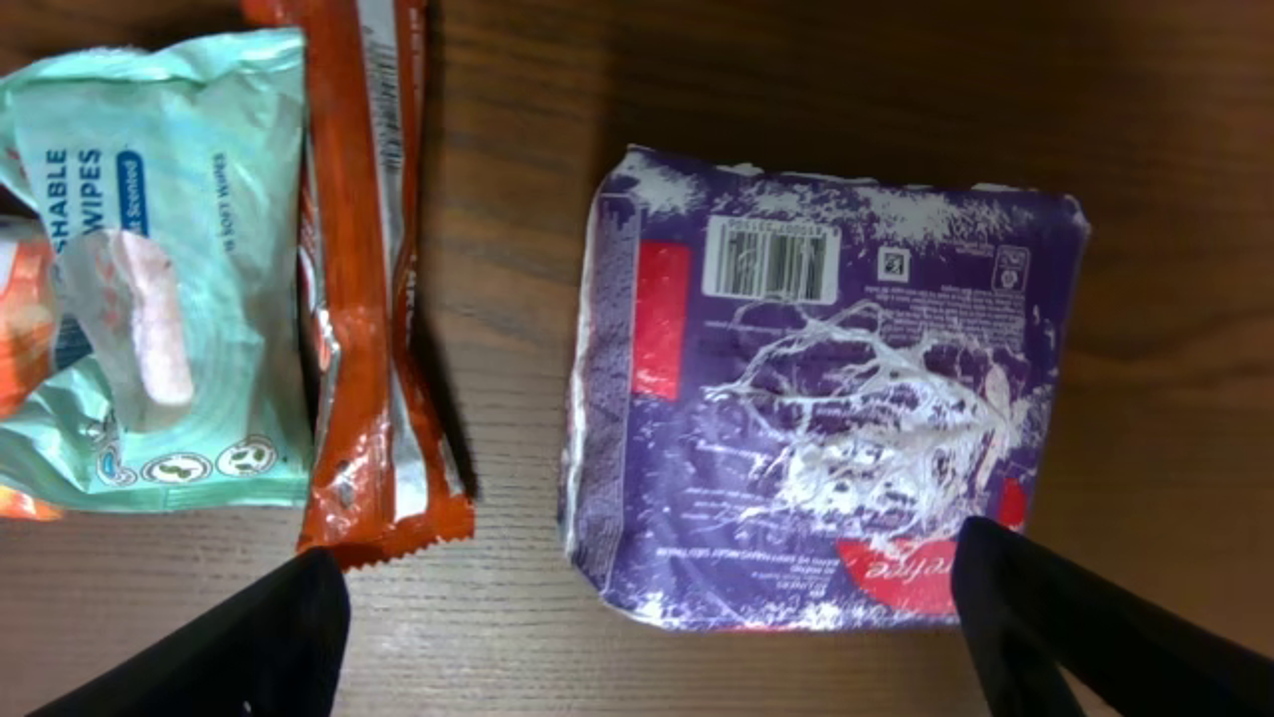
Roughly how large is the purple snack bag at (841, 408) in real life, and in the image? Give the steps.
Actual size: about 12.9 cm
Edge pixels: (572, 379), (1043, 430)
Apparent size = sqrt((1043 - 572)^2 + (430 - 379)^2) = 474 px
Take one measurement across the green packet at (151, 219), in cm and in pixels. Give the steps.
Actual size: about 11.0 cm
Edge pixels: (148, 54), (157, 510)
Apparent size = sqrt((157 - 148)^2 + (510 - 54)^2) = 456 px
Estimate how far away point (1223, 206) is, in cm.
23.7
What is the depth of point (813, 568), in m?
0.170
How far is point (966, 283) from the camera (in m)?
0.161
